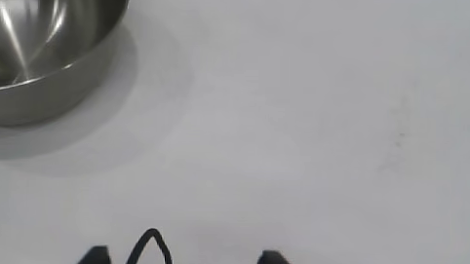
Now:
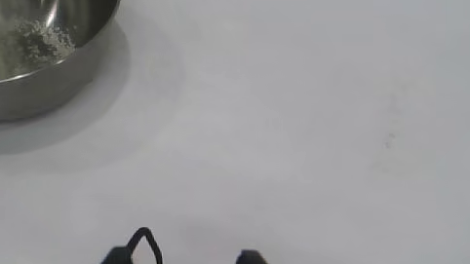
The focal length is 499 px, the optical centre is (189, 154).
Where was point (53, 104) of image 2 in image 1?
[61, 108]
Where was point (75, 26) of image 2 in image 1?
[83, 31]
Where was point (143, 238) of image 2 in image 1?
[152, 239]
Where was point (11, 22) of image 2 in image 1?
[19, 29]
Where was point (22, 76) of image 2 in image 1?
[31, 81]
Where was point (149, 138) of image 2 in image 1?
[157, 141]
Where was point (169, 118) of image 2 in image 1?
[176, 121]
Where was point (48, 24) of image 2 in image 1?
[56, 30]
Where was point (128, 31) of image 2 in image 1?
[135, 36]
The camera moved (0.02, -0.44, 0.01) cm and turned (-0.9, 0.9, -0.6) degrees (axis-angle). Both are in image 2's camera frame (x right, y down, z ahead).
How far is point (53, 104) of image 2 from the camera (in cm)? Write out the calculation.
Match in image 1: (61, 108)
Lens distortion: small
With the camera's turn undone = (61, 108) rotated by (0.9, -0.9, 0.6) degrees = (53, 98)
Parallax in y = 98 − 104 = -6 px, too small to triangulate
Depth ≈ 37.8 cm
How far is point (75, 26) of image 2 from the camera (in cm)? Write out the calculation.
Match in image 1: (83, 31)
Lens distortion: small
With the camera's turn undone = (83, 31) rotated by (0.9, -0.9, 0.6) degrees = (76, 21)
Parallax in y = 21 − 26 = -5 px, too small to triangulate
Depth ≈ 44.0 cm
